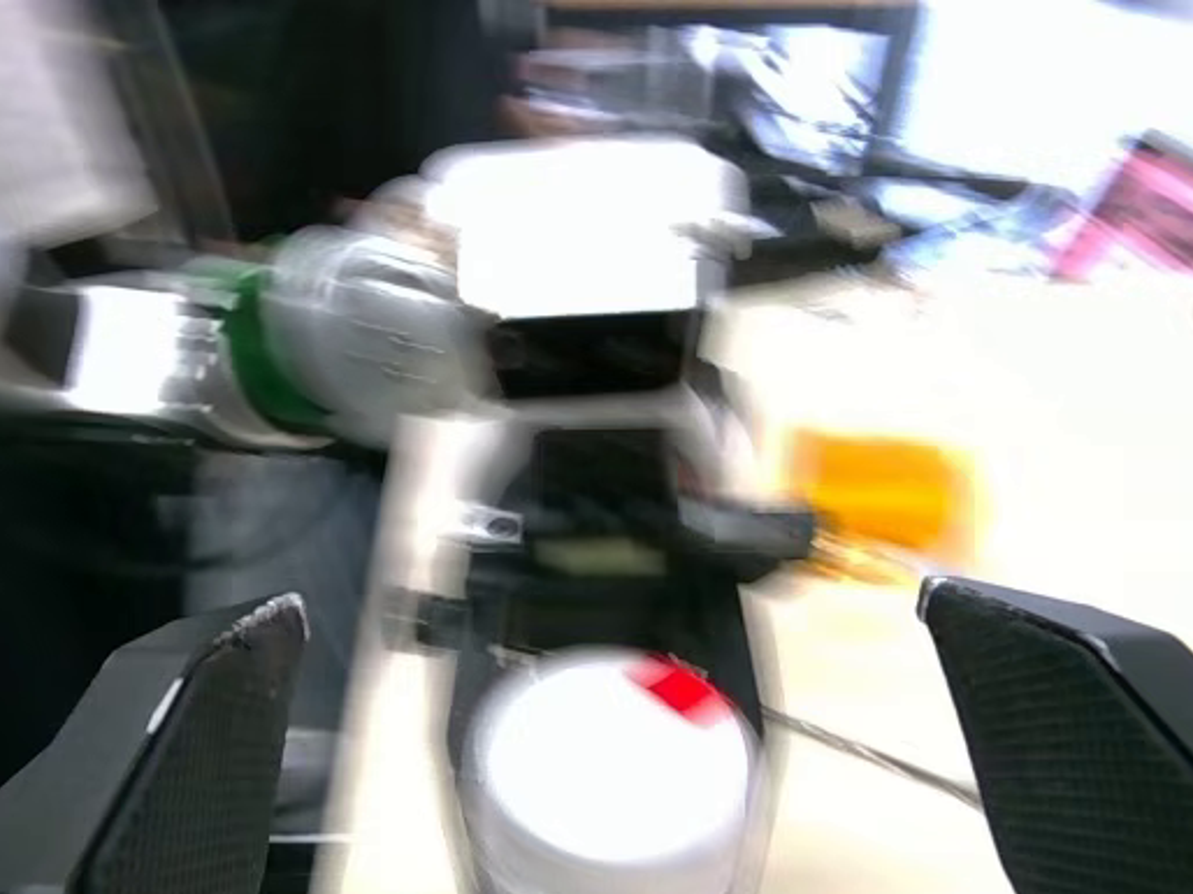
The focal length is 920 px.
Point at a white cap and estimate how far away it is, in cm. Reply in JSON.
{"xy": [613, 755], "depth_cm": 10.2}
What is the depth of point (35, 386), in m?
0.305
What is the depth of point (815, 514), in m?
0.175
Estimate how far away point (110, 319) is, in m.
0.316
